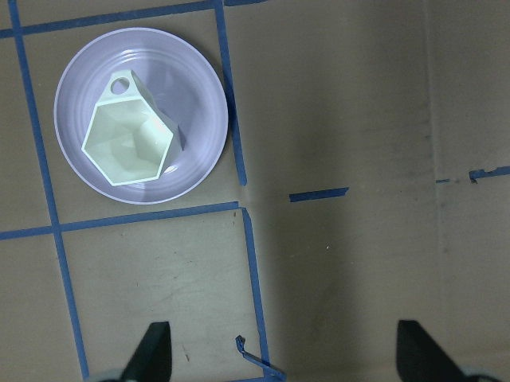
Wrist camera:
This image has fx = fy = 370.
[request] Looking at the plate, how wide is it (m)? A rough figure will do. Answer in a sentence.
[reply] The width of the plate is 0.20 m.
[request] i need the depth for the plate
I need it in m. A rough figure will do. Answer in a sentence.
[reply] The plate is at a depth of 0.44 m.
